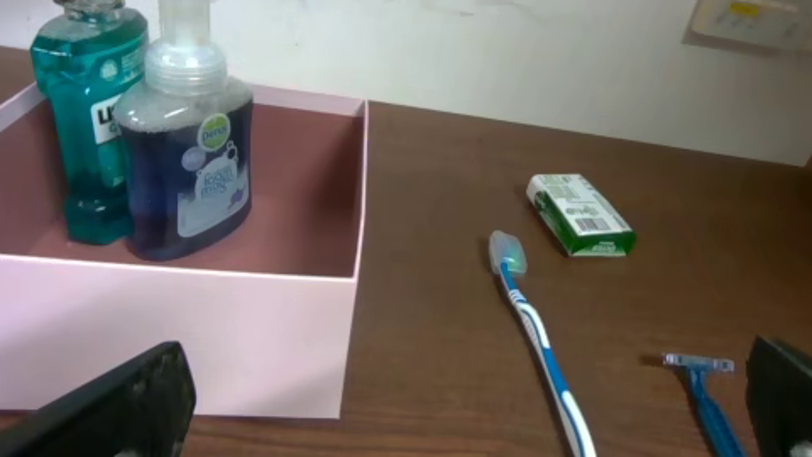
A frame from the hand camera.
(1) Where should a robot be, right or left of the green mouthwash bottle at pixel (90,44), to pull it away from the side edge of the picture it's nearest? Return JSON.
Solution: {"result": "right"}
(2) For someone facing the lens head-on, which arm, right or left, would have to reach across their body to touch the green mouthwash bottle at pixel (90,44)? Return JSON.
Solution: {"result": "left"}
